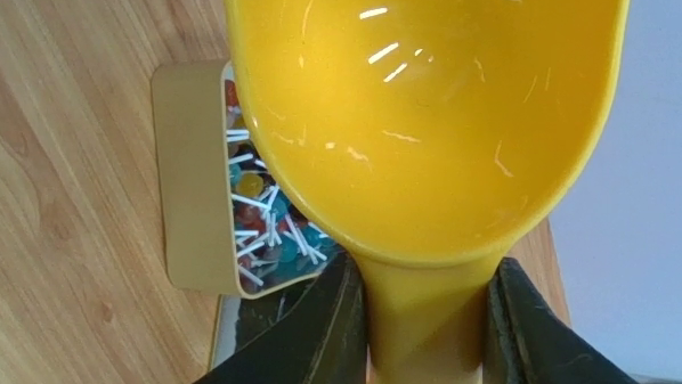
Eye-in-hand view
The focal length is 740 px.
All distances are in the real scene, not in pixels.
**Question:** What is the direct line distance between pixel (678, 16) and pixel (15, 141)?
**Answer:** Roughly 48.1 centimeters in a straight line.

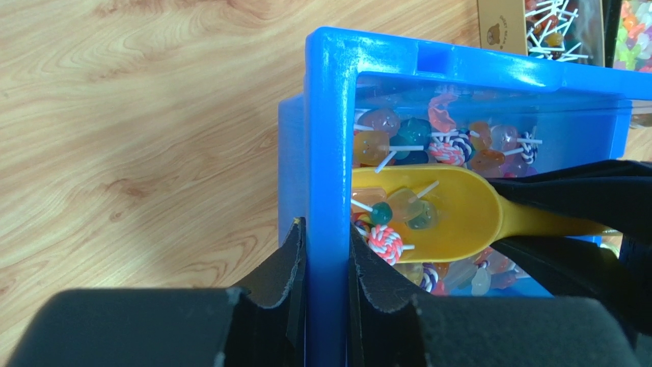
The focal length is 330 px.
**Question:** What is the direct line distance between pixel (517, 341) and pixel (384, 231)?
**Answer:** Roughly 16.7 centimeters in a straight line.

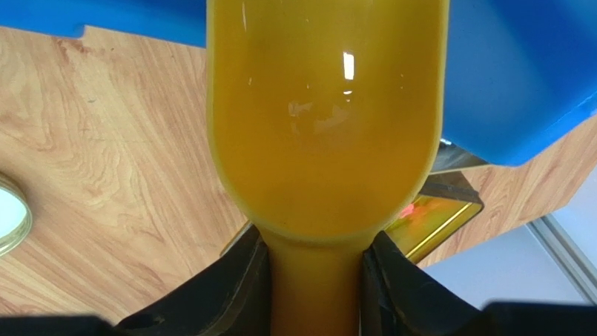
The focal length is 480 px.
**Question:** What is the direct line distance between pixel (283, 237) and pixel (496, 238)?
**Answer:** Roughly 72.0 centimeters in a straight line.

